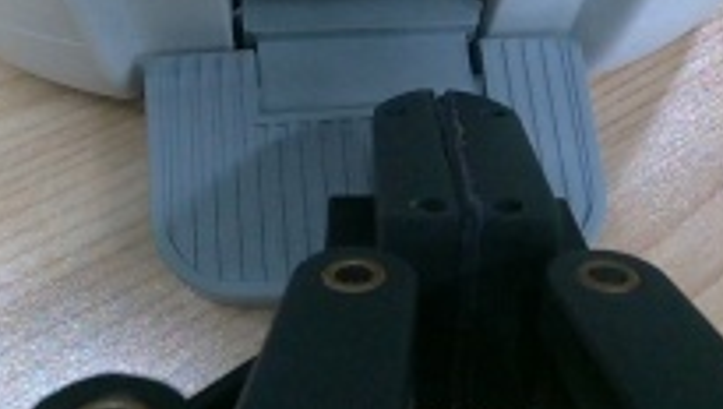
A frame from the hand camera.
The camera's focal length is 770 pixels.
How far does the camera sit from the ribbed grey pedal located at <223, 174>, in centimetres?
about 11.3 cm
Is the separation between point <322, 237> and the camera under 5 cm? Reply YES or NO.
NO
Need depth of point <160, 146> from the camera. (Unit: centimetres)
about 11.4 cm
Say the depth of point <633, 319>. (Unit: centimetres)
about 6.9 cm
